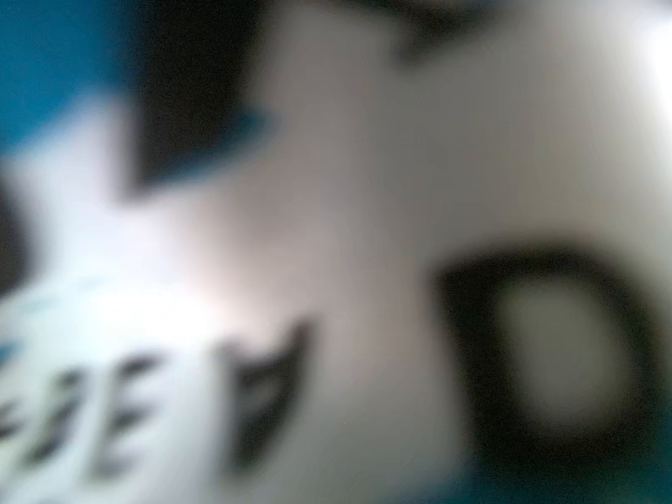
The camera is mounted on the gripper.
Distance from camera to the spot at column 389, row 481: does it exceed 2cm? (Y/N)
Y
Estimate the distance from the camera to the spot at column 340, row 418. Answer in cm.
5.3
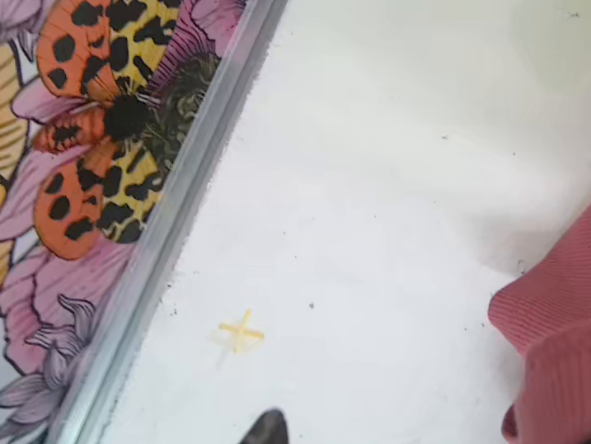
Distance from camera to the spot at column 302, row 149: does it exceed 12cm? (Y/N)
Y
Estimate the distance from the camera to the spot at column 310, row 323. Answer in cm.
27.5
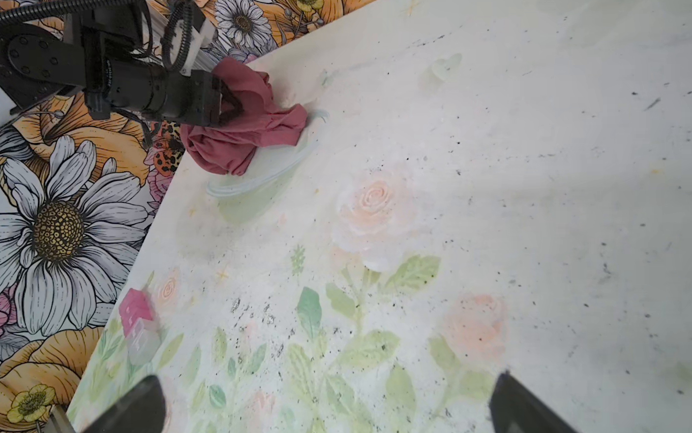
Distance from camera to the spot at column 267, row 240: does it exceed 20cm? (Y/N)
Y
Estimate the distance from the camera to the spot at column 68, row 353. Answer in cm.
60.7
